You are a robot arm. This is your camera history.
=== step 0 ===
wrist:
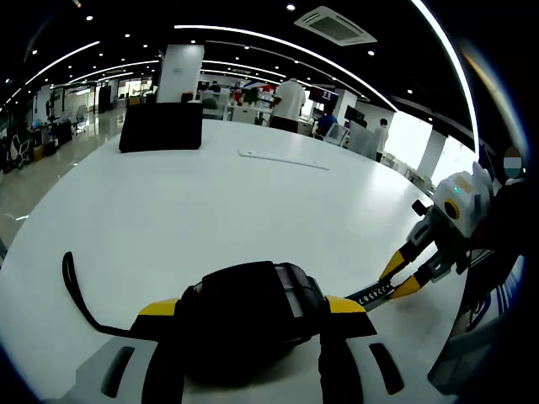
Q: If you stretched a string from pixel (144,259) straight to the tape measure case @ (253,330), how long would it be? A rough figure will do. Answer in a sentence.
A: The tape measure case @ (253,330) lies at a distance from pixel (144,259) of about 147 mm.
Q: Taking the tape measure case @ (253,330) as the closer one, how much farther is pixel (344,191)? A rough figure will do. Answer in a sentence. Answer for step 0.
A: Behind the tape measure case @ (253,330), at a greater camera distance, sits pixel (344,191), by 338 mm.
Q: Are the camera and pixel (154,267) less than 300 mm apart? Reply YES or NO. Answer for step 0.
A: YES
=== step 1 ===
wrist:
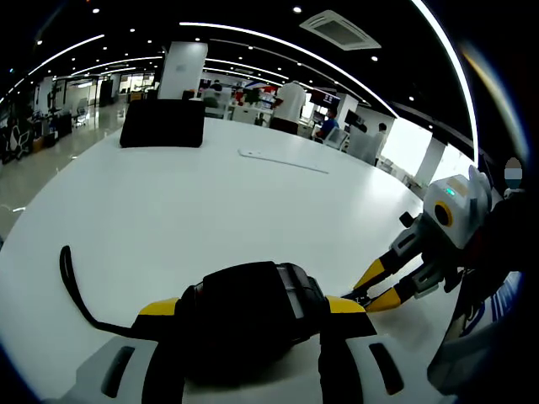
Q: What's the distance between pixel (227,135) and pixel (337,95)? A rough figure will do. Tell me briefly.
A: The estimated distance from pixel (337,95) to pixel (227,135) is 7206 mm.
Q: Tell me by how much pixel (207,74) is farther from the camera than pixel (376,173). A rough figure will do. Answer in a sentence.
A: The distance from the camera to pixel (207,74) exceeds that to pixel (376,173) by 4107 mm.
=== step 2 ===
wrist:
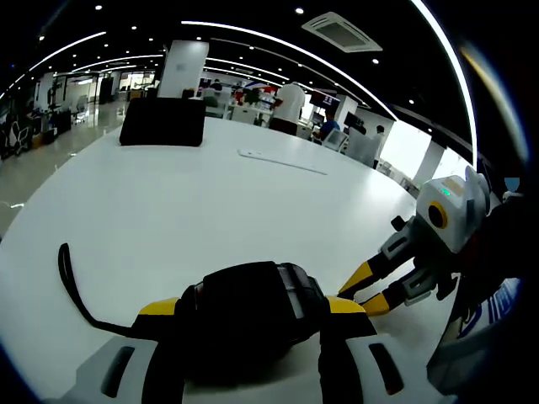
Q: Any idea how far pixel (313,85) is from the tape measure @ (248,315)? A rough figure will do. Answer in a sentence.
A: The estimated distance from the tape measure @ (248,315) to pixel (313,85) is 7661 mm.
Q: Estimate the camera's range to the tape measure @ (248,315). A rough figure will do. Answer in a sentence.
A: The estimated depth of the tape measure @ (248,315) from the camera is 67 mm.
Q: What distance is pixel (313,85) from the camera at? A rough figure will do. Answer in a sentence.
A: From where the picture was taken, pixel (313,85) is about 5480 mm away.
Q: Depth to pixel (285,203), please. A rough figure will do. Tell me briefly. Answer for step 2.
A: Pixel (285,203) has a depth from the camera of 300 mm.
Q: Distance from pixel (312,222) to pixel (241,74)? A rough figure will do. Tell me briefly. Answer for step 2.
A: Pixel (241,74) and pixel (312,222) sit about 7190 mm from each other.
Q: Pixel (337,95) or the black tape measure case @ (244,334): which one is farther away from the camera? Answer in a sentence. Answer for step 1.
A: From the camera's viewpoint, the farther of pixel (337,95) and the black tape measure case @ (244,334) is pixel (337,95).
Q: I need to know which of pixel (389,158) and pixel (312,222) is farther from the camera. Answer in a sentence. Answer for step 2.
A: Of the pair pixel (389,158) and pixel (312,222), the one farther out is pixel (389,158).
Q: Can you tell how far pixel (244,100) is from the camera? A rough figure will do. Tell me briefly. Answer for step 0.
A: Pixel (244,100) has a depth from the camera of 3596 mm.
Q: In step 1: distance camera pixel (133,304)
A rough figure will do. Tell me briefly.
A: The camera is separated from pixel (133,304) by 109 mm.
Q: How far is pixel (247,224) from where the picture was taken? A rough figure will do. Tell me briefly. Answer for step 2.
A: Pixel (247,224) appears at a camera distance of 232 mm.
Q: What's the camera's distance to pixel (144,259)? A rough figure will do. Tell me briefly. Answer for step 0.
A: Pixel (144,259) has a depth from the camera of 151 mm.
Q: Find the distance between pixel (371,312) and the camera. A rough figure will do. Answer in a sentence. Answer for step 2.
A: From where the picture was taken, pixel (371,312) is about 135 mm away.
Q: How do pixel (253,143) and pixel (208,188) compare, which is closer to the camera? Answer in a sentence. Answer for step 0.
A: Of pixel (253,143) and pixel (208,188), nearest the camera position is pixel (208,188).
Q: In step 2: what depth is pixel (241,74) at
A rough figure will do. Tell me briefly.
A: The distance between the lens and pixel (241,74) is 5204 mm.
